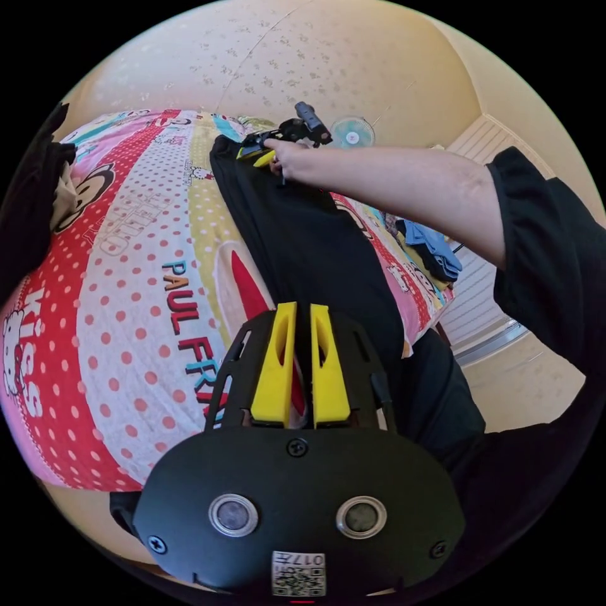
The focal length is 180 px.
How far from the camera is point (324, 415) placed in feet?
0.20

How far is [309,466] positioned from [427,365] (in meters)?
0.49

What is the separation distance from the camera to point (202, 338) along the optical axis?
0.12 meters

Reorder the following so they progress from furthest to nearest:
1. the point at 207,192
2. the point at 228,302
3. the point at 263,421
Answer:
the point at 207,192 → the point at 228,302 → the point at 263,421

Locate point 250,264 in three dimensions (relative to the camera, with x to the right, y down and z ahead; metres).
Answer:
(-0.057, -0.047, 0.181)

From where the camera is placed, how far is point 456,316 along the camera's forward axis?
1.79m

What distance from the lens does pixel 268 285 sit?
0.18 meters

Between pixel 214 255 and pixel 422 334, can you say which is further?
pixel 422 334

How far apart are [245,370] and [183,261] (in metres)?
0.13

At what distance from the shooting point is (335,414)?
0.06 m

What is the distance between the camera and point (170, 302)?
11.3 cm

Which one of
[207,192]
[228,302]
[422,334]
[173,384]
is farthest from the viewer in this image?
[422,334]

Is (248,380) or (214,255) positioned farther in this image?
(214,255)

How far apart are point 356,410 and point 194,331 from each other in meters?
0.12

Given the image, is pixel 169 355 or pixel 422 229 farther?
pixel 422 229

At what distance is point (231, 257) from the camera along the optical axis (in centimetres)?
17.0

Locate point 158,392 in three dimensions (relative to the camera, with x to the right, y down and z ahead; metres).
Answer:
(-0.093, 0.052, 0.083)

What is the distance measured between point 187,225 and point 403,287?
1.409 feet

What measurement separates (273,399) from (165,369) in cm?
8.3

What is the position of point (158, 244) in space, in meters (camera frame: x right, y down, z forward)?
(-0.143, -0.063, 0.131)

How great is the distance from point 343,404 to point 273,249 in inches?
6.86

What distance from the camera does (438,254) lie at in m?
0.58

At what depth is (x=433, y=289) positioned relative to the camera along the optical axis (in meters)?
0.61
